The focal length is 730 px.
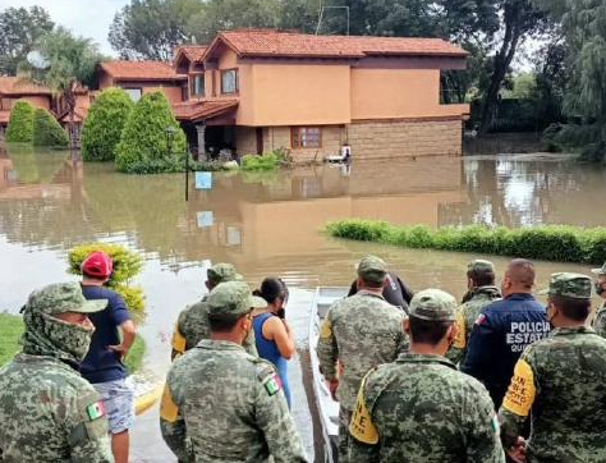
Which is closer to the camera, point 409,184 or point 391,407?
point 391,407

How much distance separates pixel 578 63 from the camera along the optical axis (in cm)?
2929

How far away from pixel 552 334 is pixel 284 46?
30.9 metres

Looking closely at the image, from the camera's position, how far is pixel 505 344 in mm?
4091

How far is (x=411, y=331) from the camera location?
2885 millimetres

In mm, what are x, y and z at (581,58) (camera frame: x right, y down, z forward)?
(10910, -6799, 28802)

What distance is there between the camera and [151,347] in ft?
29.6

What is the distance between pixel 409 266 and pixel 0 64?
223 feet

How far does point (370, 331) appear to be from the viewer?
4.30m

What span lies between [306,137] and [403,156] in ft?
17.5

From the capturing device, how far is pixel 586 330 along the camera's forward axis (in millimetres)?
3332

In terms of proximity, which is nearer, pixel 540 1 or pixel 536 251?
pixel 536 251

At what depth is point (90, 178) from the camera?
28.9m

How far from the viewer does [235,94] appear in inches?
1346

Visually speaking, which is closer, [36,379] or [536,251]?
[36,379]

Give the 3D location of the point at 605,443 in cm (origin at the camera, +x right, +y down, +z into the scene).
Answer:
(136, 95, 332)

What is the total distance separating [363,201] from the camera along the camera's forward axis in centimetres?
2302

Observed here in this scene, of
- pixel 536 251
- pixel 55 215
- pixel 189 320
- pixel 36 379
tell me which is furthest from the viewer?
pixel 55 215

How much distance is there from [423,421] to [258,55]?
30715mm

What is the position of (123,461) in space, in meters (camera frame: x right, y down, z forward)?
(-1.17, 1.50, 4.80)

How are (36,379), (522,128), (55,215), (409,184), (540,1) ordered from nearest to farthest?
(36,379)
(55,215)
(409,184)
(540,1)
(522,128)

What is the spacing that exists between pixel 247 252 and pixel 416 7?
32.3 m

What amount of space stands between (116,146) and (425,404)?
31388mm
